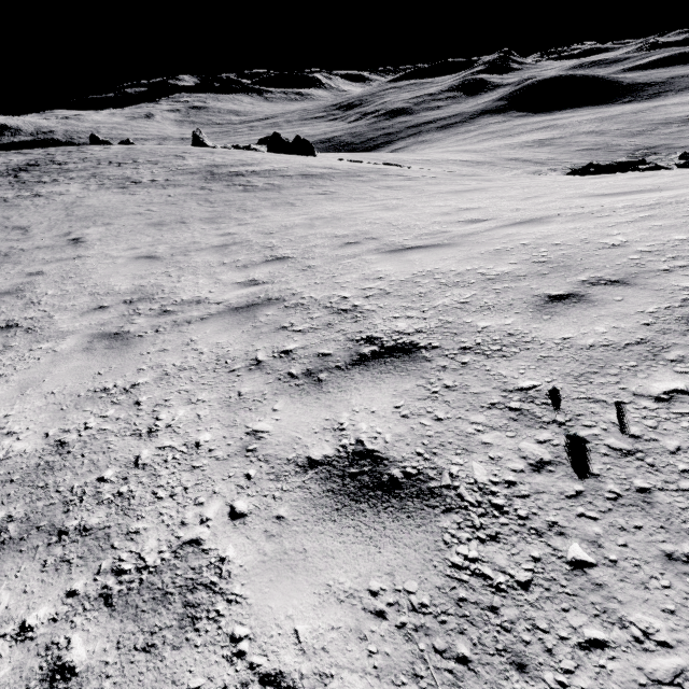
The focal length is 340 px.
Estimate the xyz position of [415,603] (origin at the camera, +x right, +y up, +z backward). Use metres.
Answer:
(0.23, -0.84, -1.11)

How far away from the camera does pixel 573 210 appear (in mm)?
5098

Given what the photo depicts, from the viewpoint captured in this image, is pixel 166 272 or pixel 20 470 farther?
pixel 166 272

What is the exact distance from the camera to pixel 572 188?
7309mm

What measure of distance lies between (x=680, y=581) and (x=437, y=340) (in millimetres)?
1650

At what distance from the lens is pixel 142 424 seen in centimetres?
237

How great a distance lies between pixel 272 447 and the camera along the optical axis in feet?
6.24

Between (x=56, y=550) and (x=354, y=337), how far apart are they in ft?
6.96

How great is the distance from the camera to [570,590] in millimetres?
1047

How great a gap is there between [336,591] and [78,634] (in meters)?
0.96

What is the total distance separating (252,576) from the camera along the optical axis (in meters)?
1.30

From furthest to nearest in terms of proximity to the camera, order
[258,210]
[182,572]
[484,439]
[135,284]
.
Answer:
[258,210] > [135,284] > [484,439] > [182,572]

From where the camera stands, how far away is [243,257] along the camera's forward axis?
21.3ft

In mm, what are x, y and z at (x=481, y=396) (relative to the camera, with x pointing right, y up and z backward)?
(740, -281, -1856)

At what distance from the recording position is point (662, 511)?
117 cm

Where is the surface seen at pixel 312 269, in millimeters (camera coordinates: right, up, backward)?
(-487, 1146, -5277)

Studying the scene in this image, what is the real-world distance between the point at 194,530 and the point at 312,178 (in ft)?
59.3

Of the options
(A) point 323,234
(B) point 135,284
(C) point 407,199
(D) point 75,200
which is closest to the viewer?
(B) point 135,284

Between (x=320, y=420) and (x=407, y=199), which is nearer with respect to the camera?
(x=320, y=420)

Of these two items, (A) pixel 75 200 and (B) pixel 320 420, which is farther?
(A) pixel 75 200

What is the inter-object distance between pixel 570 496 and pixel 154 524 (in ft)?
5.87

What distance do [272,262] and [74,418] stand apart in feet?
13.0

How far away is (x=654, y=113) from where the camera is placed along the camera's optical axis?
76.2 metres
